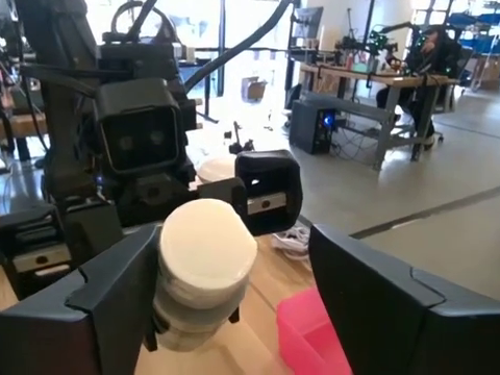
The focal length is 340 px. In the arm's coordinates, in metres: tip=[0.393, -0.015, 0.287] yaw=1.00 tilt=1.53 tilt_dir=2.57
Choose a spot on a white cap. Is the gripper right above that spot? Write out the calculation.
White cap: at (206, 259)
Going straight down, the gripper lands at: (242, 242)
Gap right in the picture ≈ -0.011 m
Gap up in the picture ≈ -0.016 m
Picture right, in the arm's axes = (cos(yaw), sin(yaw)) = (cos(1.00), sin(1.00)) = (0.540, 0.841)
Picture up, in the arm's axes = (-sin(yaw), cos(yaw)) = (-0.841, 0.540)
Move = gap right × picture right + gap up × picture up = -0.011 × (0.540, 0.841) + (-0.016) × (-0.841, 0.540) = (0.008, -0.018) m
Target = tip + move = (0.393, -0.015) + (0.008, -0.018) = (0.401, -0.033) m
Length of the move = √(0.008² + (-0.018)²) = 0.01970 m
Lined up (within 0.02 m)? 0.01970 < 0.02, so yes
